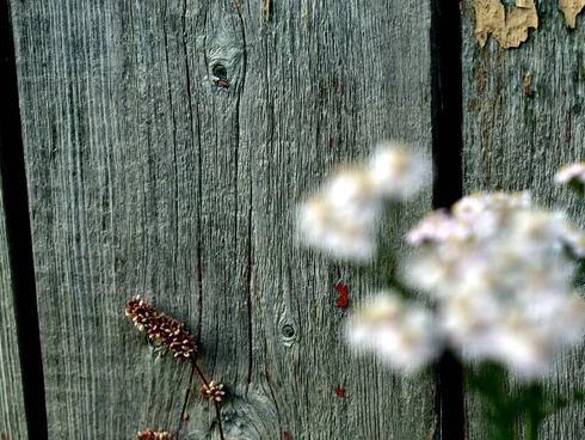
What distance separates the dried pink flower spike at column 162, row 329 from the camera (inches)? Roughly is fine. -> 15 inches
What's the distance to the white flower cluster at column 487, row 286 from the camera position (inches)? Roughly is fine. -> 9 inches
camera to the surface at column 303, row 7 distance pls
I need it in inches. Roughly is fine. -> 14 inches
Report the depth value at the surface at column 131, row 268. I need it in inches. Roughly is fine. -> 15 inches
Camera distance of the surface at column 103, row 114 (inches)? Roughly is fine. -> 15 inches
